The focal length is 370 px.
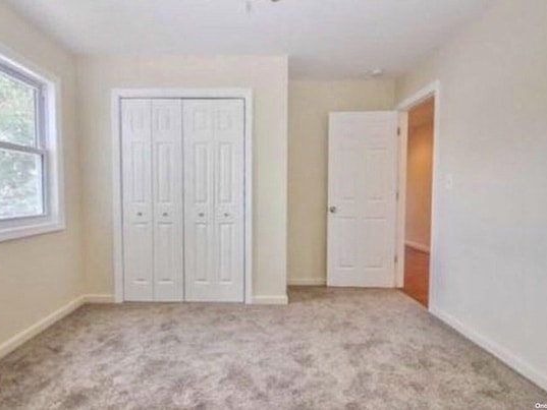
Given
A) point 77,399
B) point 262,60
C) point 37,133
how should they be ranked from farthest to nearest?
point 262,60 > point 37,133 > point 77,399

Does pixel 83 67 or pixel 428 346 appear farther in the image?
pixel 83 67

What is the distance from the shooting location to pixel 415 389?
85.6 inches

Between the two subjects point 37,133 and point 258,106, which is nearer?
point 37,133

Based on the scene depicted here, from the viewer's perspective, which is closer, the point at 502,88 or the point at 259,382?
the point at 259,382

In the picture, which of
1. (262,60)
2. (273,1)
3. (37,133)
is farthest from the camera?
(262,60)

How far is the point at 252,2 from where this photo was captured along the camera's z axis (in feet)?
8.48

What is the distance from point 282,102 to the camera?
3638 mm

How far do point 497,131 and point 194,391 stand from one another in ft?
8.56

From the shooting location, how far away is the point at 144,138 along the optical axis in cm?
360

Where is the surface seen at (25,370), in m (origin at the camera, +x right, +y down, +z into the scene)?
(-1.56, 1.05, 2.25)

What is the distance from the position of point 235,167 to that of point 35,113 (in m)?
1.81

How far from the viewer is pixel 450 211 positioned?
326 cm

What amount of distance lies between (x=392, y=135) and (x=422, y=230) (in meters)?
3.28

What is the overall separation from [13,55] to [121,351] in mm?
2266

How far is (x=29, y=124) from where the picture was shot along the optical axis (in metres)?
2.96

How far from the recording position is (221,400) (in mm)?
1997

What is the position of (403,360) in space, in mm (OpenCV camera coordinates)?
(868, 1042, 2531)

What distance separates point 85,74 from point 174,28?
47.5 inches

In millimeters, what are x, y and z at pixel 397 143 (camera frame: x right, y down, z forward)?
(1419, -703, 4338)

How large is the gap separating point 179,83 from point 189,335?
7.68ft

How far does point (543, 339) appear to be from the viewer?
7.36 ft

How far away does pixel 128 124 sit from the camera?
3.58 meters
